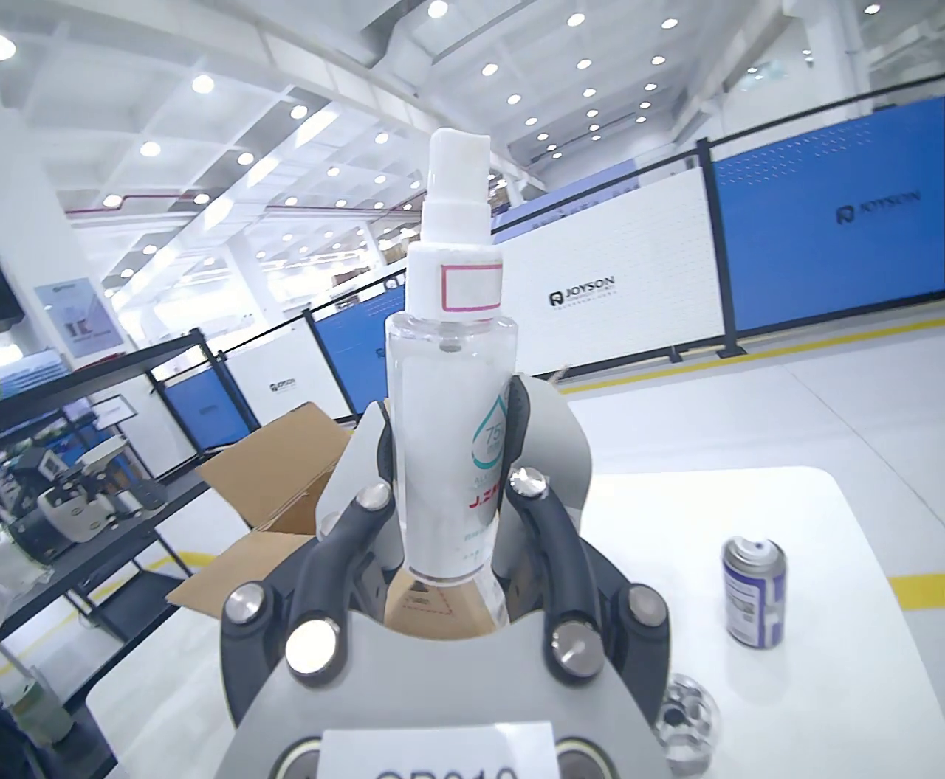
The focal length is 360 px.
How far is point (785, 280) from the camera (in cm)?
187.1
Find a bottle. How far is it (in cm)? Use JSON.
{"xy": [451, 341], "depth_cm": 9.0}
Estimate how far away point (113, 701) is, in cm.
46.3
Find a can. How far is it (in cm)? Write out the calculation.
Position in the image: (753, 566)
Opposite edges: (725, 592), (785, 592)
Apparent span = 785 − 725 = 60 px
True span ≈ 4.2 cm
Depth = focal length × true span / apparent span = 360 × 4.2 / 60 = 25.2 cm
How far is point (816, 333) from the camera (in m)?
1.79
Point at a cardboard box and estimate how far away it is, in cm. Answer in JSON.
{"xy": [274, 474], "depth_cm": 51.4}
